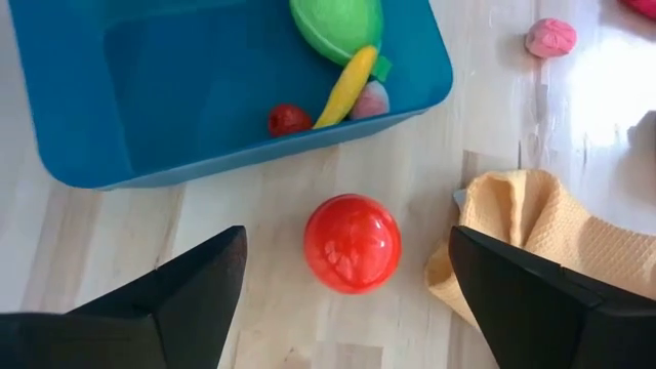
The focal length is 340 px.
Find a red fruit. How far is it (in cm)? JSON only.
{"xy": [352, 243], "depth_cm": 17.3}
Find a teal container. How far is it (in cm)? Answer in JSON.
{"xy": [154, 92], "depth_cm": 20.3}
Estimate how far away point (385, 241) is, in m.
0.174
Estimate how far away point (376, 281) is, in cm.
17.6
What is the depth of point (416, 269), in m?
0.216
